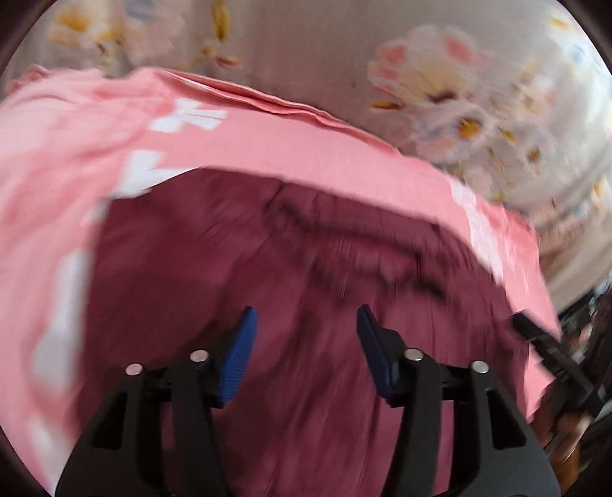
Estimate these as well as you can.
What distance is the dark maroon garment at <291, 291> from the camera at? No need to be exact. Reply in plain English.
From the viewpoint of this photo, the dark maroon garment at <291, 291> is 177 mm away.
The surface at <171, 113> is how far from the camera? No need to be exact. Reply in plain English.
The distance between the lens and the surface at <171, 113> is 249 mm.
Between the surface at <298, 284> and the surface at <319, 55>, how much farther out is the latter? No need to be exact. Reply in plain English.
The extra depth of the surface at <319, 55> over the surface at <298, 284> is 65 mm.
